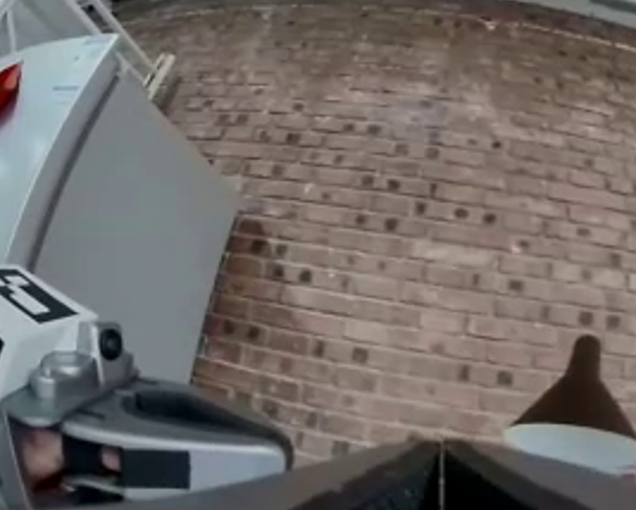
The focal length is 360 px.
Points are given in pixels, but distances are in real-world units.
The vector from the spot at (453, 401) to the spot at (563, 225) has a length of 0.558 m.
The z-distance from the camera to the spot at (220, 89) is 1.310 m.
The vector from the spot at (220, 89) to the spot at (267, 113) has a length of 0.263 m.
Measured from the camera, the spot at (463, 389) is 0.780 m away.
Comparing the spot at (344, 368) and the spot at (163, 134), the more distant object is the spot at (344, 368).
